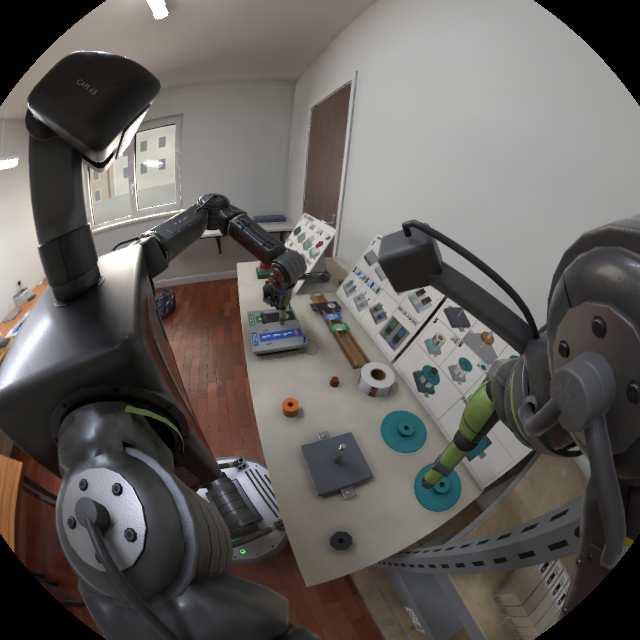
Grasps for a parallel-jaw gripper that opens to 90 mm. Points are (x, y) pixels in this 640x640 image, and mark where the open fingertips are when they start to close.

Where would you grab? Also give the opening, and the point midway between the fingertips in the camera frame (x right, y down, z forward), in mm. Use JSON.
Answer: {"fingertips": [[338, 527], [341, 555]], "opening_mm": 55, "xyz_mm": [33, 369, 260]}

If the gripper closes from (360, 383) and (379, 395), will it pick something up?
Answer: No

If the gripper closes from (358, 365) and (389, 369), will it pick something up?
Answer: No

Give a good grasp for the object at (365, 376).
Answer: [[357, 375], [381, 398]]

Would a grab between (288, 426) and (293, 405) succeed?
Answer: No

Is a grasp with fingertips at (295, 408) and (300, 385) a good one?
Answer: No

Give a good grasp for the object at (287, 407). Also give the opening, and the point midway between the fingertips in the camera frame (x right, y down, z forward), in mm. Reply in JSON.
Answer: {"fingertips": [[278, 409], [303, 409]], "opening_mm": 55, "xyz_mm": [-65, 199, 486]}

